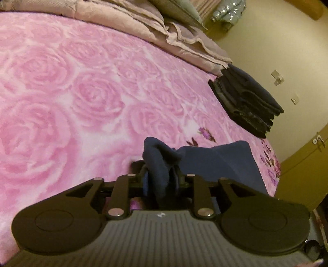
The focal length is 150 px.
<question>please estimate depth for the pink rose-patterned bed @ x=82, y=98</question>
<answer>0.197 metres</answer>
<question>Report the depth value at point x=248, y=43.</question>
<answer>1.470 metres</answer>
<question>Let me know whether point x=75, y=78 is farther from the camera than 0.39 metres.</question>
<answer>Nope</answer>
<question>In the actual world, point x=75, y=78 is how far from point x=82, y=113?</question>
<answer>0.083 metres</answer>
